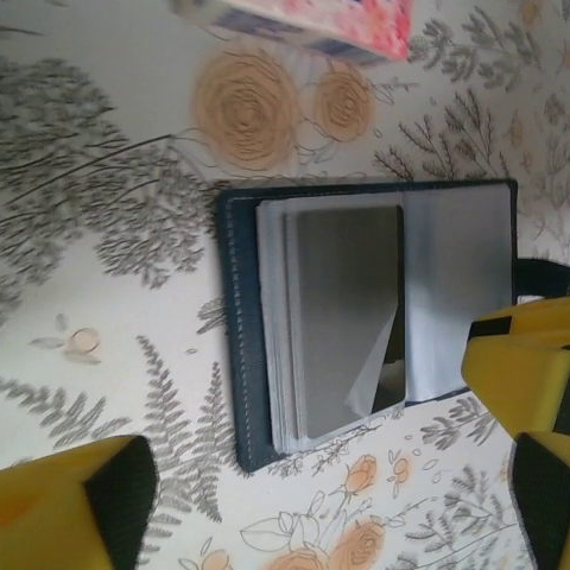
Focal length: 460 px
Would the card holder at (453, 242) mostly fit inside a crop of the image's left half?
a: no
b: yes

a

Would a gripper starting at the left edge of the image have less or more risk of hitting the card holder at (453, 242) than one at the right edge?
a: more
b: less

b

